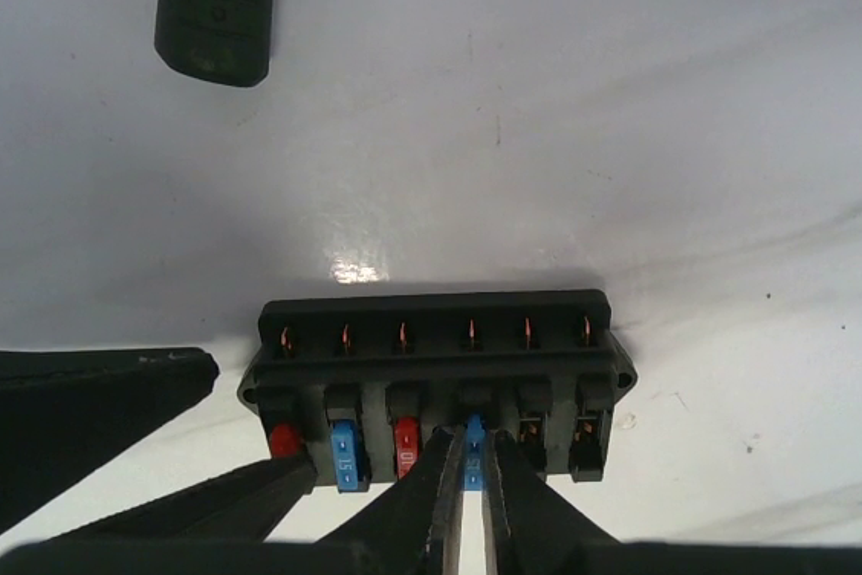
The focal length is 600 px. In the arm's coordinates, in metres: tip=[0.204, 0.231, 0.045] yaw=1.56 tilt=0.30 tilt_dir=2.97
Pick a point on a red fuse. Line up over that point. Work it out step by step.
Red fuse: pixel (407, 427)
Where the gripper would land: (461, 442)
Error right in the image ≈ -0.013 m
Error up in the image ≈ 0.004 m
Image right, in the arm's axes = (cos(yaw), sin(yaw)) = (cos(1.56), sin(1.56)) = (0.011, 1.000)
Image up, in the arm's axes = (-sin(yaw), cos(yaw)) = (-1.000, 0.011)
Move = error right × image right + error up × image up = -0.013 × (0.011, 1.000) + 0.004 × (-1.000, 0.011) = (-0.004, -0.013) m
Target = tip + move = (0.204, 0.231) + (-0.004, -0.013) = (0.200, 0.218) m
Length of the move = √((-0.004)² + (-0.013)²) = 0.014 m
Lined up to begin with (within 0.02 m)? 0.014 < 0.02, so yes
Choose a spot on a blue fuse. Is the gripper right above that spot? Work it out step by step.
Blue fuse: pixel (346, 442)
Where the gripper would land: (461, 442)
Error right in the image ≈ -0.028 m
Error up in the image ≈ 0.002 m
Image right, in the arm's axes = (cos(yaw), sin(yaw)) = (cos(1.56), sin(1.56)) = (0.011, 1.000)
Image up, in the arm's axes = (-sin(yaw), cos(yaw)) = (-1.000, 0.011)
Move = error right × image right + error up × image up = -0.028 × (0.011, 1.000) + 0.002 × (-1.000, 0.011) = (-0.002, -0.028) m
Target = tip + move = (0.204, 0.231) + (-0.002, -0.028) = (0.202, 0.203) m
Length of the move = √((-0.002)² + (-0.028)²) = 0.028 m
Lined up (within 0.02 m)? 0.028 ≥ 0.02, so no
